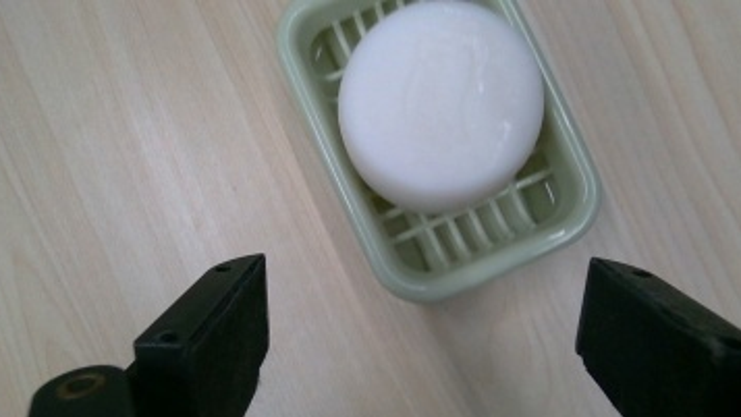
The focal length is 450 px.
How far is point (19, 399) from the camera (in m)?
0.20
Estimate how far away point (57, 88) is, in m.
0.20
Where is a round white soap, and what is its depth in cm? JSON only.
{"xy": [443, 98], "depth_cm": 13.7}
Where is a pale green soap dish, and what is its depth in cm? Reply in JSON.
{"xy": [436, 254], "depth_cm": 17.1}
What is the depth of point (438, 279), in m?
0.16
